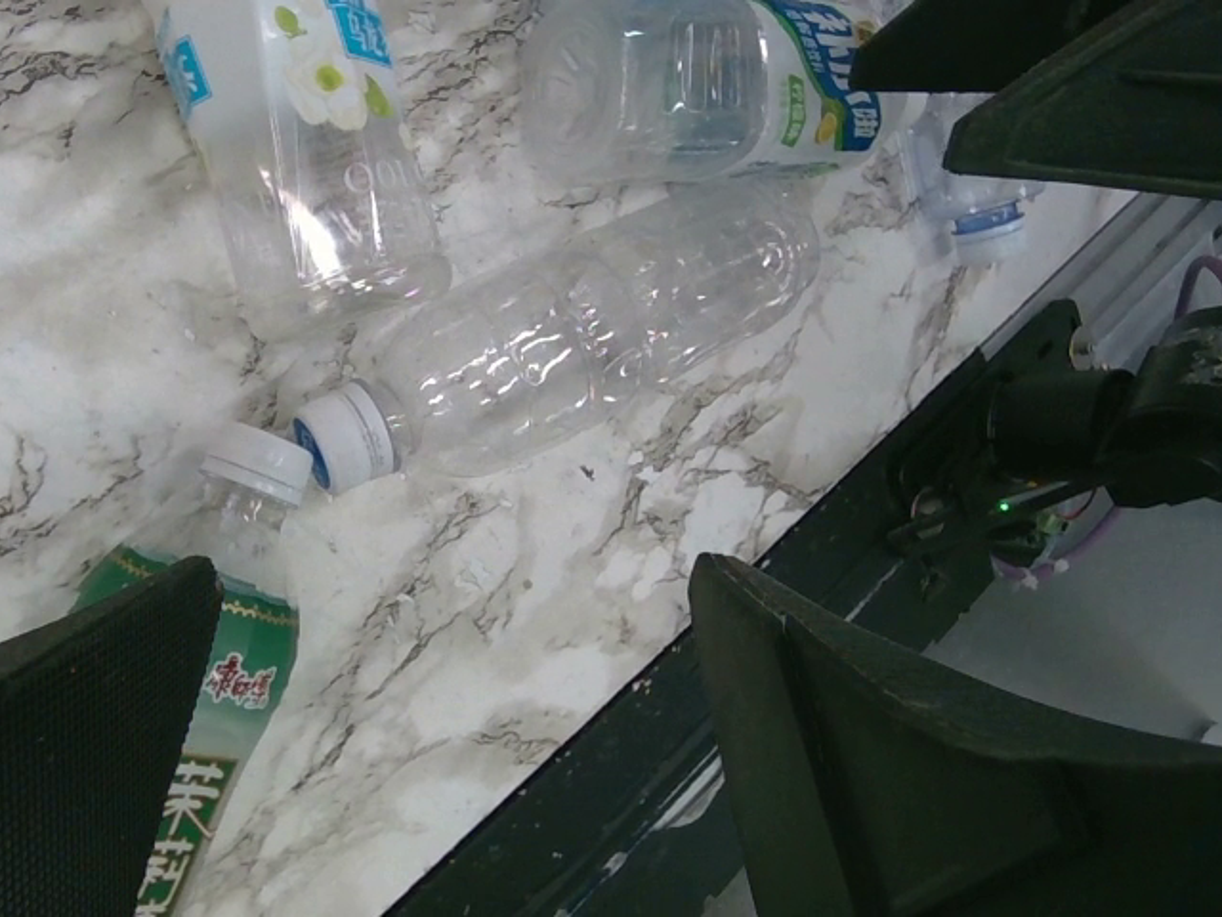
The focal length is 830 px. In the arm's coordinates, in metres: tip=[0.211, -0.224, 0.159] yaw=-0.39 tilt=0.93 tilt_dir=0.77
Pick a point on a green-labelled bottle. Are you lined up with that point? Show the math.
Green-labelled bottle: at (224, 524)
Spot straight below the gripper: (284, 514)
Error right in the picture ≈ -0.009 m
Error up in the picture ≈ -0.006 m
Picture right, in the arm's axes = (cos(yaw), sin(yaw)) = (cos(-0.39), sin(-0.39)) = (0.925, -0.380)
Picture up, in the arm's axes = (-sin(yaw), cos(yaw)) = (0.380, 0.925)
Move = error right × picture right + error up × picture up = -0.009 × (0.925, -0.380) + (-0.006) × (0.380, 0.925) = (-0.011, -0.002) m
New position = tip + move = (0.211, -0.224) + (-0.011, -0.002) = (0.200, -0.226) m
Length of the move = √((-0.011)² + (-0.002)²) = 0.011 m
Lined up (within 0.02 m)? 0.011 < 0.02, so yes
